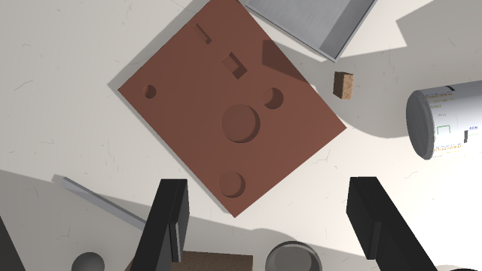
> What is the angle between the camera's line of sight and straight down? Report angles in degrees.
~13°
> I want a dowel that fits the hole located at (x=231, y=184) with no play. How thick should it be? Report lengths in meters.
~0.033 m
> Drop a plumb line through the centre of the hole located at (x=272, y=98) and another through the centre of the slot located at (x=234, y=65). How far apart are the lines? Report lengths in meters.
~0.057 m
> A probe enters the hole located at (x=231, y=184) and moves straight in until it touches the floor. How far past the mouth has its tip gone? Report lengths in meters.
~0.004 m
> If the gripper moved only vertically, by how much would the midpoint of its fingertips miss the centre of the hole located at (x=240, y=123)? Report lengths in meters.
~0.050 m
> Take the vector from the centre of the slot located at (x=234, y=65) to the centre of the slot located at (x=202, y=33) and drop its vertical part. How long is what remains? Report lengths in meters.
~0.051 m
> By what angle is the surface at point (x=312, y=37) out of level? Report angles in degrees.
~0°
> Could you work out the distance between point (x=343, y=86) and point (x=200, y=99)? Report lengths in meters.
~0.164 m
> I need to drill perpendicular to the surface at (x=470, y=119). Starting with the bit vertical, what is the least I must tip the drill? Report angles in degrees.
~11°
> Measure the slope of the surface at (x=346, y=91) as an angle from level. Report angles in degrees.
~1°
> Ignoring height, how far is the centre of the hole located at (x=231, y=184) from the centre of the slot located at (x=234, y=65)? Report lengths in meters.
~0.142 m
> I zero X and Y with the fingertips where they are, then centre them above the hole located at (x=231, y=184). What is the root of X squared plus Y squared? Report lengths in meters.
~0.118 m
